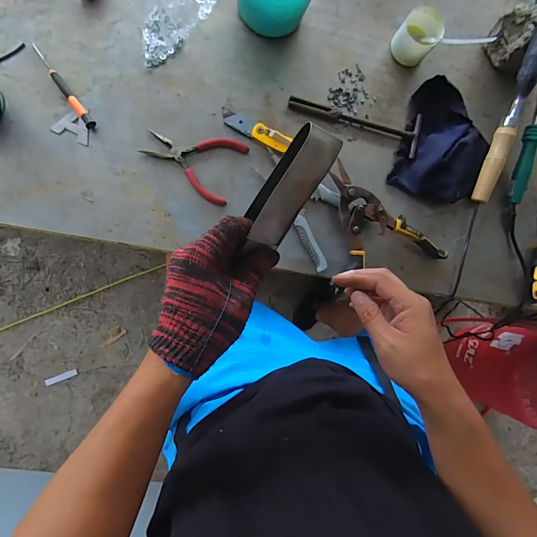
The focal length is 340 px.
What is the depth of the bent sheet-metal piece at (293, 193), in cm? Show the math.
Edges: (327, 130), (254, 241)
True span across the view ≈ 11.2 cm
Span in the image = √((327 − 254)² + (241 − 130)²) = 133 px
Distance = focal length × true span / span in the image = 340 × 11.2 / 133 = 28.6 cm
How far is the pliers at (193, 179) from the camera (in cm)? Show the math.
Edges: (139, 151), (249, 148)
True span across the view ≈ 16.5 cm
Span in the image = √((249 − 139)² + (151 − 148)²) = 110 px
Distance = focal length × true span / span in the image = 340 × 16.5 / 110 = 51.0 cm
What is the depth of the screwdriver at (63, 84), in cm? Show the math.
Edges: (31, 44), (94, 129)
True span across the view ≈ 15.2 cm
Span in the image = √((94 − 31)² + (129 − 44)²) = 106 px
Distance = focal length × true span / span in the image = 340 × 15.2 / 106 = 48.8 cm
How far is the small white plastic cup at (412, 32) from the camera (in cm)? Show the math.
Edges: (437, 11), (394, 60)
True span across the view ≈ 10.7 cm
Span in the image = √((437 − 394)² + (60 − 11)²) = 65 px
Distance = focal length × true span / span in the image = 340 × 10.7 / 65 = 56.0 cm
